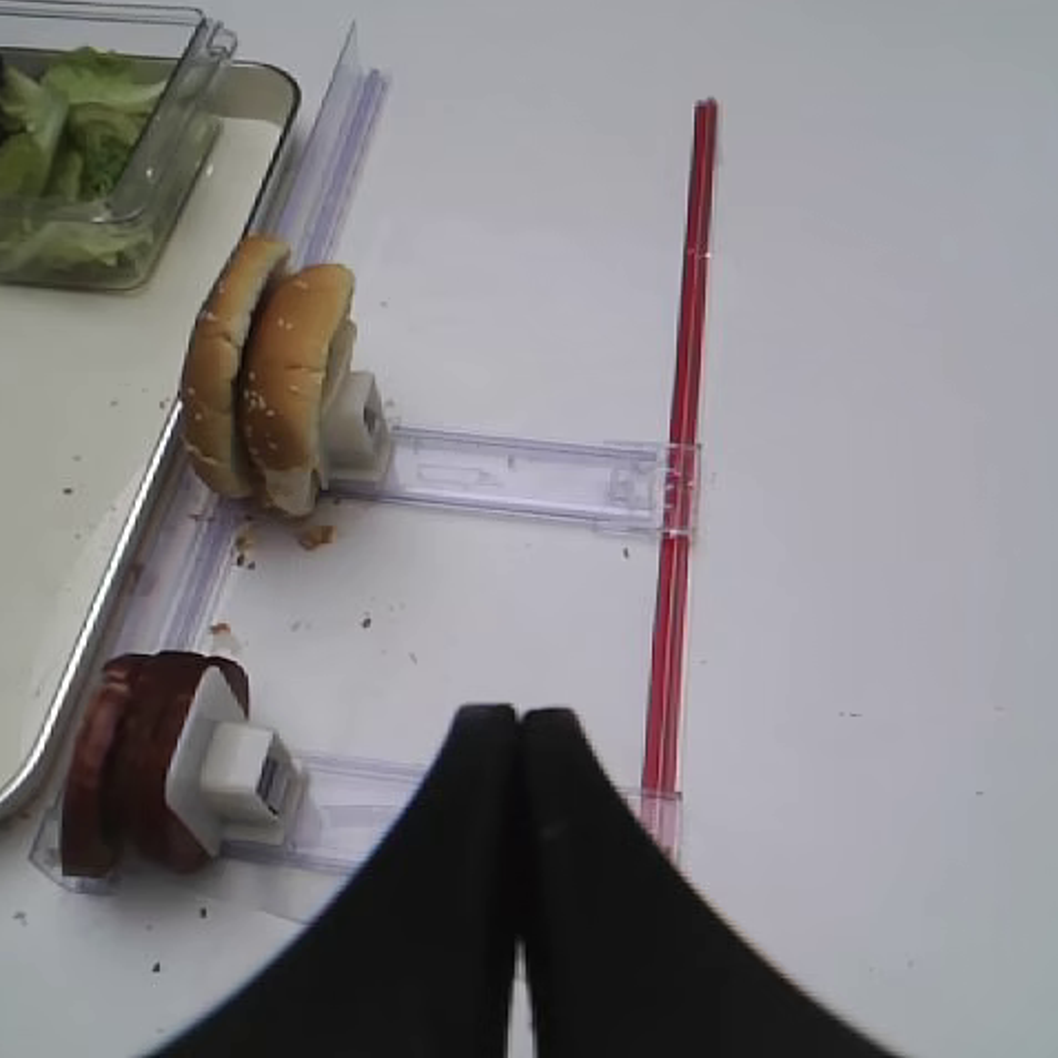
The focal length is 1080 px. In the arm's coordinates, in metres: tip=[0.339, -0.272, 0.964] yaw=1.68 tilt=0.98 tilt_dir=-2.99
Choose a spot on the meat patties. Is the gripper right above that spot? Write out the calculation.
Meat patties: at (138, 759)
Going straight down, the gripper lands at: (553, 1020)
Gap right in the picture: about -0.105 m
Gap up in the picture: about 0.053 m
Picture right, in the arm's axes = (cos(yaw), sin(yaw)) = (cos(1.68), sin(1.68)) = (-0.109, 0.994)
Picture up, in the arm's axes = (-sin(yaw), cos(yaw)) = (-0.994, -0.109)
Move = gap right * picture right + gap up * picture up = -0.105 * (-0.109, 0.994) + 0.053 * (-0.994, -0.109) = (-0.041, -0.110) m
Target = tip + move = (0.339, -0.272) + (-0.041, -0.110) = (0.298, -0.382) m
Length of the move = sqrt((-0.041)^2 + (-0.110)^2) = 0.117 m
Lined up (within 0.02 m)? 0.117 >= 0.02, so no
